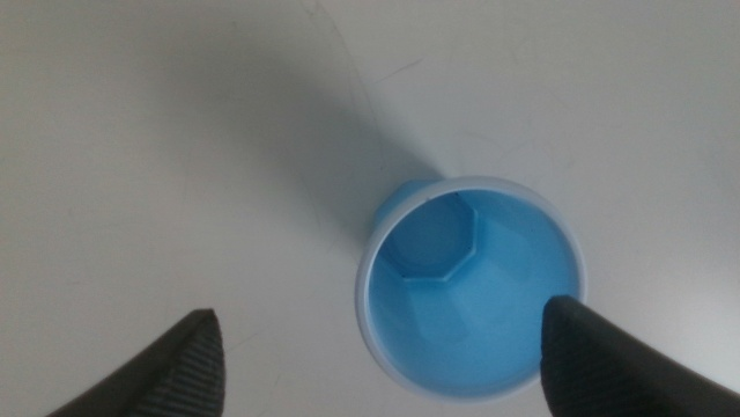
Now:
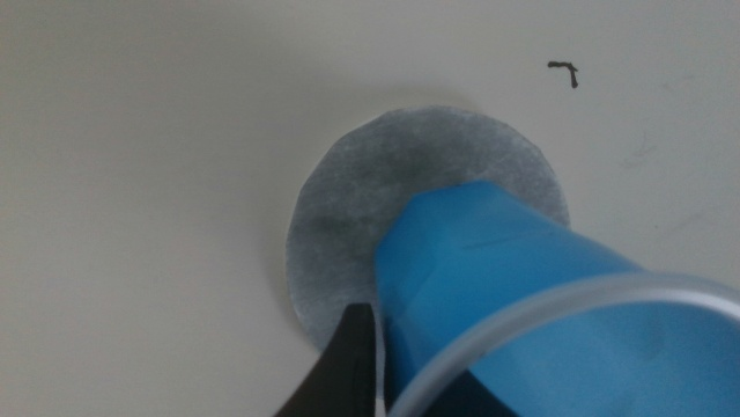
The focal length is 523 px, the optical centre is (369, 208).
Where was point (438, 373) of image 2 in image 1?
on the gripper
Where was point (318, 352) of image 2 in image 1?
on the gripper
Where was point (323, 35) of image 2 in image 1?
out of view
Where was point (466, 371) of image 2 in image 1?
on the gripper
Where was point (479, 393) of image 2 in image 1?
on the gripper
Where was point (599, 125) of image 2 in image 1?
out of view
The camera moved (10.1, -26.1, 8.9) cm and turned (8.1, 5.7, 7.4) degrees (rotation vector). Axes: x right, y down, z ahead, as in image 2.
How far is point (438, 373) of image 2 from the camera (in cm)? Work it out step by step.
Match in image 1: it moves with the camera, so can't triangulate
Depth by eye ≈ 9.9 cm
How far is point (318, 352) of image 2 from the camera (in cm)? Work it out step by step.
Match in image 1: it moves with the camera, so can't triangulate
Depth by eye ≈ 9.4 cm
